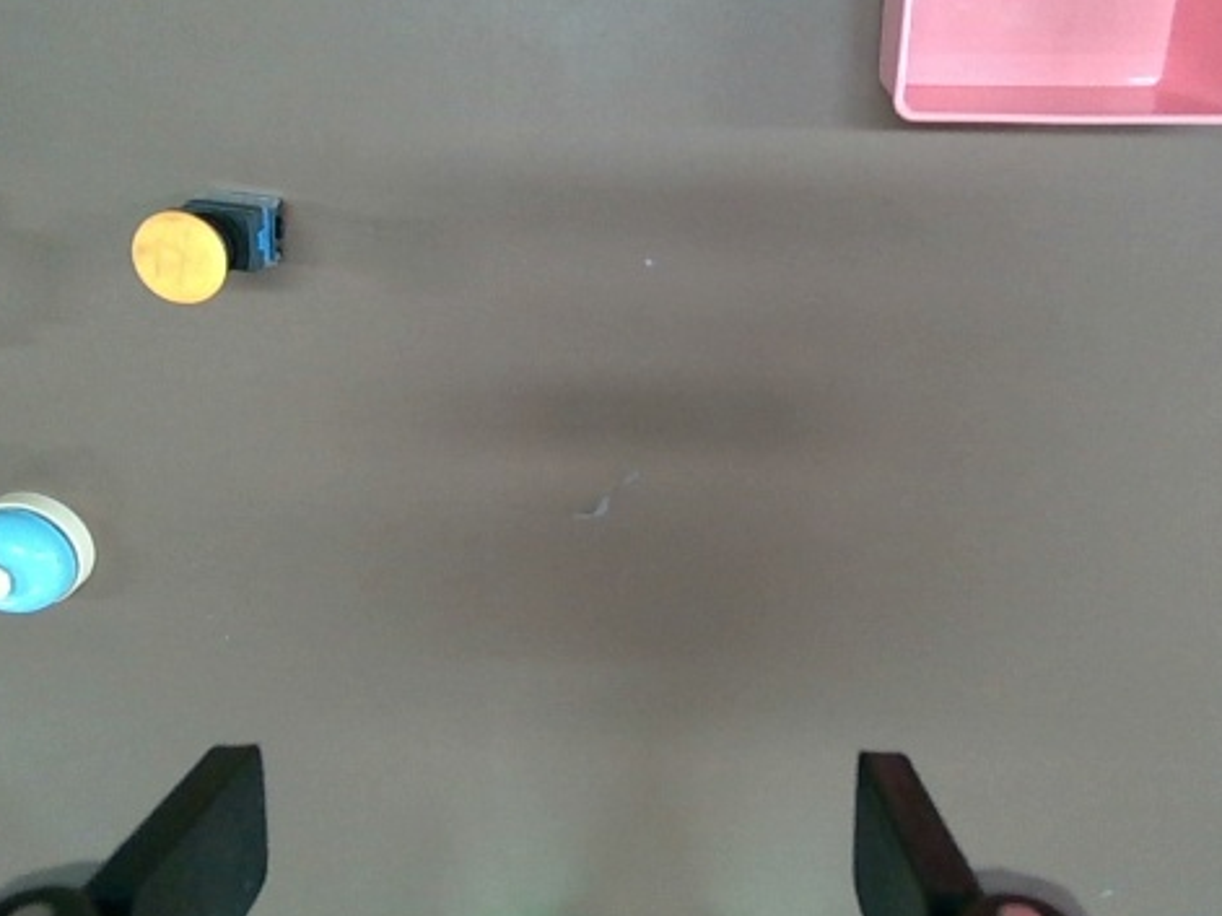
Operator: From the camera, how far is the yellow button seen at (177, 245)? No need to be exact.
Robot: Approximately 42 centimeters.
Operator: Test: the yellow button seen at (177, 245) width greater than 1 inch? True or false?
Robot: true
